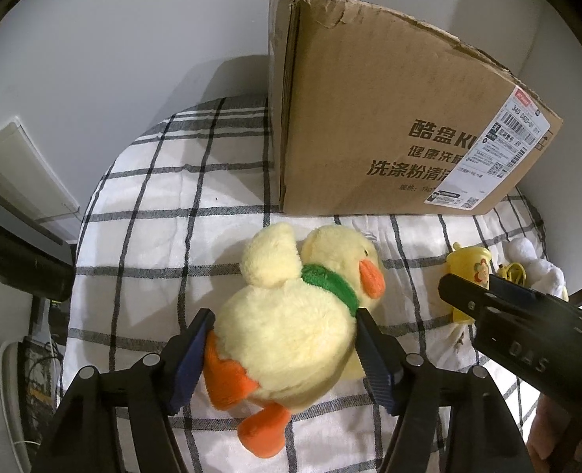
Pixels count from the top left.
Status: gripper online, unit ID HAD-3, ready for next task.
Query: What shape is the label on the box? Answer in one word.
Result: Rectangular
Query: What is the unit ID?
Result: HAD-3
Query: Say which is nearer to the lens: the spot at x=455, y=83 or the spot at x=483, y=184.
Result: The spot at x=455, y=83.
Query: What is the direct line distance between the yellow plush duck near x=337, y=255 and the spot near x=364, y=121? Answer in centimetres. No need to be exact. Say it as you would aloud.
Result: Seven centimetres.
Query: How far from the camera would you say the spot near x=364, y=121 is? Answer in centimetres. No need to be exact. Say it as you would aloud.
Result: Eleven centimetres.
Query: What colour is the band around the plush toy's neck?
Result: The band is green.
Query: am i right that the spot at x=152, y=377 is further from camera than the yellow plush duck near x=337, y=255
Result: No.
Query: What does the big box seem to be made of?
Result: It seems to be made of cardboard.
